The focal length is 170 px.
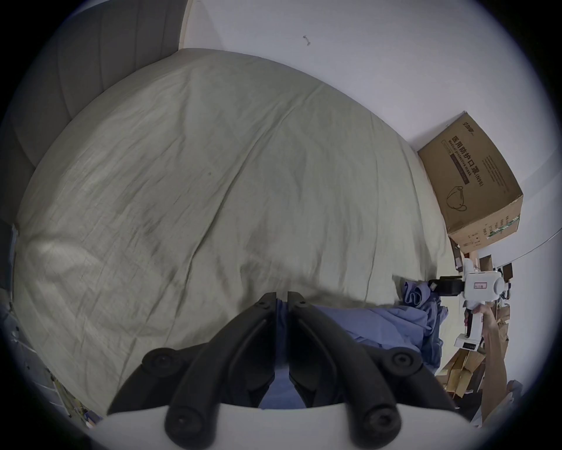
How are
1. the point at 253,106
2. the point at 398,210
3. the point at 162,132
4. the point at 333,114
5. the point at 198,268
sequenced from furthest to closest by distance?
the point at 333,114, the point at 398,210, the point at 253,106, the point at 162,132, the point at 198,268

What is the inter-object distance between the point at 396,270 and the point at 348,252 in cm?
14.1

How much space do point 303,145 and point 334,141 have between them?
10.5cm

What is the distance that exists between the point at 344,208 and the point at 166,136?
1.055ft

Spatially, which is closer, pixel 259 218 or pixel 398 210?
pixel 259 218

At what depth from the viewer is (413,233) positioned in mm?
352

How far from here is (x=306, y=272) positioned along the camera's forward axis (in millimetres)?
206

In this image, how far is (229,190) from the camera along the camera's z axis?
0.208 m

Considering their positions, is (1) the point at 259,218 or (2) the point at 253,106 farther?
(2) the point at 253,106

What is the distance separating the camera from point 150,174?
0.572 ft

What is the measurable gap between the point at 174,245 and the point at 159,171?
0.359 ft

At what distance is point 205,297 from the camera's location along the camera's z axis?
15.5cm

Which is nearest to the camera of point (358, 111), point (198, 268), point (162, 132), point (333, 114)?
point (198, 268)

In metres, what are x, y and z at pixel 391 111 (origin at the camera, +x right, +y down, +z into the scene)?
(0.593, -0.617, 0.626)

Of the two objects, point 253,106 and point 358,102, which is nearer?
point 253,106

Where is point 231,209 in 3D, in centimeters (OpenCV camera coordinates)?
(-6.2, -2.0, 20.0)

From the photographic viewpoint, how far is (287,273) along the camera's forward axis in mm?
197

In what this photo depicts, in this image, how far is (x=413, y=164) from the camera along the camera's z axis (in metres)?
0.597

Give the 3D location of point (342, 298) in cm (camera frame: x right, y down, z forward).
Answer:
(8.7, 10.3, 21.2)

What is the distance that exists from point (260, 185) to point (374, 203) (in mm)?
245

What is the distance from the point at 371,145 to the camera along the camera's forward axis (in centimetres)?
43.5

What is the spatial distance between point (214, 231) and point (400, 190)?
19.55 inches

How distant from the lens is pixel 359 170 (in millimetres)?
341
